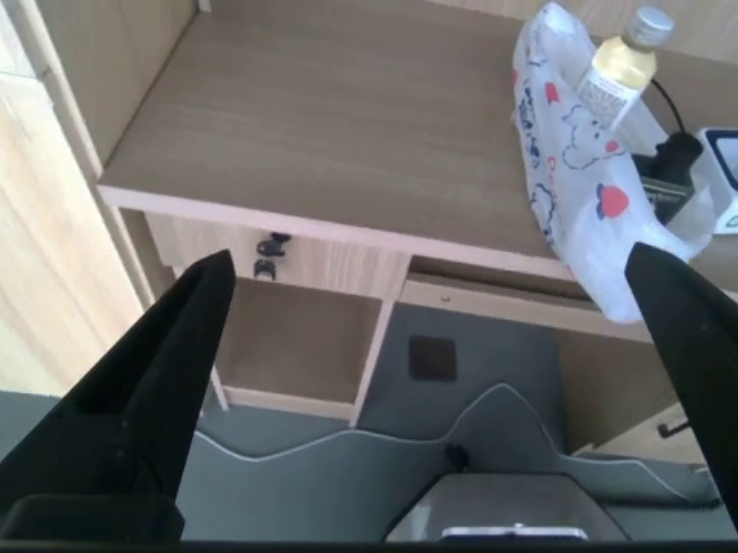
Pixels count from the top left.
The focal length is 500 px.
the dark bottle located at (666, 162) observed depth (meters) = 0.454
viewer distance to the yellow drink located at (612, 69) (meters) = 0.502
distance camera to the bag located at (565, 154) (meters) = 0.451
the surface at (382, 315) depth (from camera) (meters) = 0.693
depth offset the surface at (362, 191) relative to the surface at (71, 122) (meters) = 0.088
viewer distance to the surface at (546, 91) (meters) = 0.483
distance from the dark bottle located at (666, 162) to the yellow drink located at (612, 69) (meters) = 0.118
